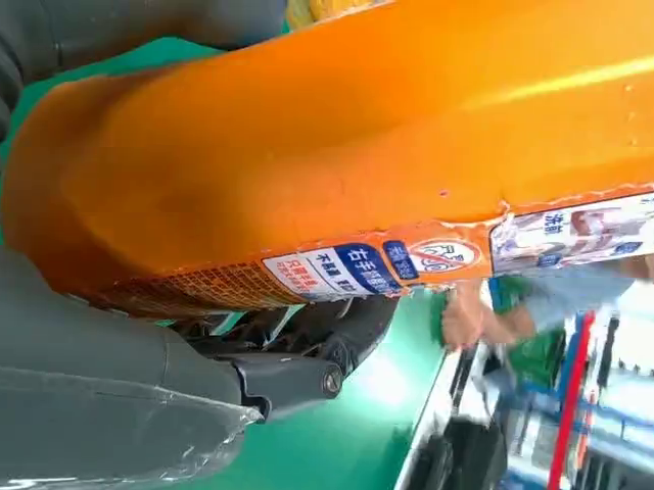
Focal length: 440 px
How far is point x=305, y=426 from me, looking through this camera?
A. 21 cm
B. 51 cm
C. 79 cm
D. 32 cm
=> B.
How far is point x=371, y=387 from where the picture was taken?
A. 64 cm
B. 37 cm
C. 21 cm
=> A.
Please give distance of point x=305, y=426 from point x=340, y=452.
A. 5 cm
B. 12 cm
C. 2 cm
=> B.
